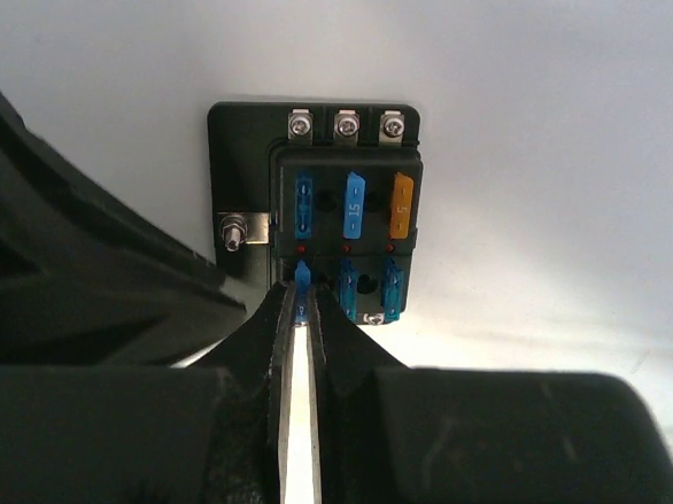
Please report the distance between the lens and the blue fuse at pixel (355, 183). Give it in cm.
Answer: 14 centimetres
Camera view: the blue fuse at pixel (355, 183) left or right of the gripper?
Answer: Right
